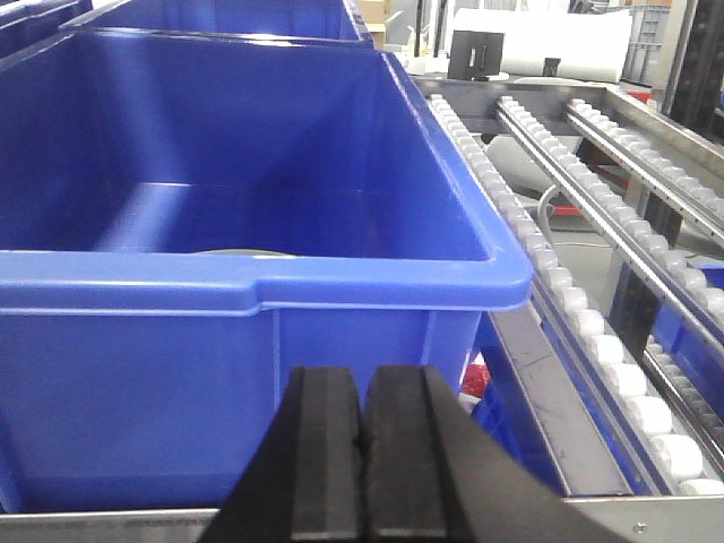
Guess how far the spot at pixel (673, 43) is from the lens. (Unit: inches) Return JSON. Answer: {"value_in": 38.7}
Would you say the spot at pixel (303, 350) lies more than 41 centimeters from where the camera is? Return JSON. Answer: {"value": false}
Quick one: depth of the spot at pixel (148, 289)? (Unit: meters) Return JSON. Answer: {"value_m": 0.217}
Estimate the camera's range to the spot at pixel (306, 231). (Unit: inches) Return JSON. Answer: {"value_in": 23.2}
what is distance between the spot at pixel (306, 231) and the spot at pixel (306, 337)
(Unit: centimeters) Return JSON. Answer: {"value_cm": 35.1}
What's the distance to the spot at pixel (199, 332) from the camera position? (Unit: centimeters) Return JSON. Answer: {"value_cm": 23.9}
